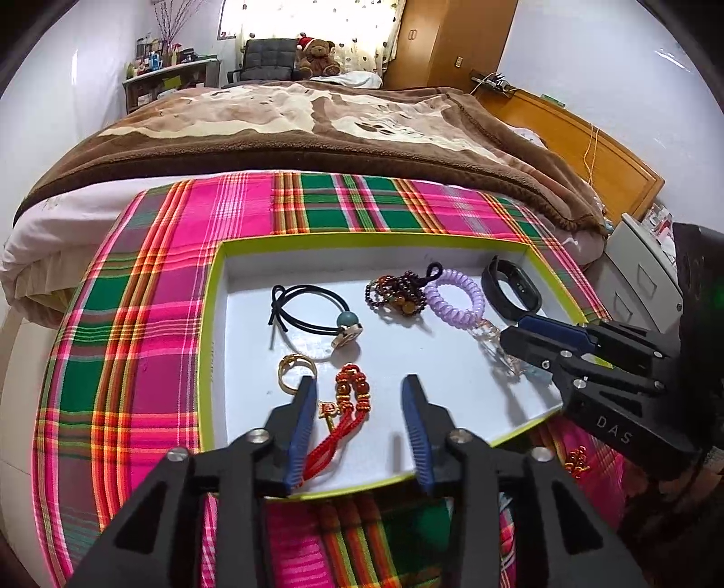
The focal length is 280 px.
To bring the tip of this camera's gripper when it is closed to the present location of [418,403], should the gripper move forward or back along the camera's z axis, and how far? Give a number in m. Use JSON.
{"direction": "back", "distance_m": 0.035}

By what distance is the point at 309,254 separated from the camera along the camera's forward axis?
0.616 ft

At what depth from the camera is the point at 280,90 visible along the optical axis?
976 mm

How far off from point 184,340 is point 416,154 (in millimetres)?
484

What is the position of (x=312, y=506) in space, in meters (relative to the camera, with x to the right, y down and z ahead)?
(-0.021, 0.093, 0.108)

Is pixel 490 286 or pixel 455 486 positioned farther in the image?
pixel 490 286

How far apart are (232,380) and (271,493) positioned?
0.295 ft

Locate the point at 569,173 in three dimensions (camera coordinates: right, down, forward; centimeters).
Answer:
(75.8, -49.3, 68.4)

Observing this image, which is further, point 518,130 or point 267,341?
point 518,130

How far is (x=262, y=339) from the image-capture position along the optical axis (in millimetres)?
159

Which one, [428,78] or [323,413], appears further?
[428,78]

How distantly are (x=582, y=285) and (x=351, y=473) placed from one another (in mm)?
357

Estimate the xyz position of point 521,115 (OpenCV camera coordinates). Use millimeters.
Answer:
(999, -1195, 1158)

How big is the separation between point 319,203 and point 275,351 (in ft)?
0.556

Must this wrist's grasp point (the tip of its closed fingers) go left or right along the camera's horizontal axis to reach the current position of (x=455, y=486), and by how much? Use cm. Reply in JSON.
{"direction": "right", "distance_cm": 2.7}

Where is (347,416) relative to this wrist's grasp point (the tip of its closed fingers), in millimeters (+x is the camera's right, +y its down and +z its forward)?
(-5, 19, 4)

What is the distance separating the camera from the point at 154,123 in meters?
0.456

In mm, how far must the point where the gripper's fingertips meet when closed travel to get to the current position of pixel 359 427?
27

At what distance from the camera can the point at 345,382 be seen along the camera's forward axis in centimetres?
14.5

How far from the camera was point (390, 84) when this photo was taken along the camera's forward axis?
1.762 metres

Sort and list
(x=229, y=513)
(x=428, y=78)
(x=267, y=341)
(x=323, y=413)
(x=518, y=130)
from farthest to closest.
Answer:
1. (x=428, y=78)
2. (x=518, y=130)
3. (x=267, y=341)
4. (x=323, y=413)
5. (x=229, y=513)

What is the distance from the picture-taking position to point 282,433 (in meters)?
0.080

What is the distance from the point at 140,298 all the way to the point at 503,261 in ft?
1.010

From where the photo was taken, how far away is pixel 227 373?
0.465 feet

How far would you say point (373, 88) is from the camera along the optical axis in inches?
66.34

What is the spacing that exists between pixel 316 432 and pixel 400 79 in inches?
95.65

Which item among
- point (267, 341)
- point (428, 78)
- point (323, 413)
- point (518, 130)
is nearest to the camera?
point (323, 413)
